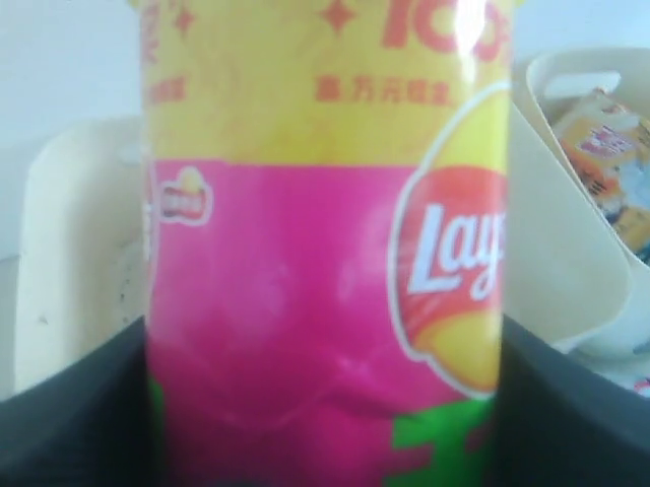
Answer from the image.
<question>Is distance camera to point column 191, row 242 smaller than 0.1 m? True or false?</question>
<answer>True</answer>
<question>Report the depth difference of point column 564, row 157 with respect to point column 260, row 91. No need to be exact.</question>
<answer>Subtracting the depth of point column 260, row 91 from that of point column 564, row 157 gives 0.30 m.</answer>
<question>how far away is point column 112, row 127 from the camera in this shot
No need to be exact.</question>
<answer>From where the picture was taken, point column 112, row 127 is about 0.39 m away.</answer>
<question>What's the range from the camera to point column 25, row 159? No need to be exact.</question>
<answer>Along the camera's viewing axis, point column 25, row 159 is 0.40 m out.</answer>
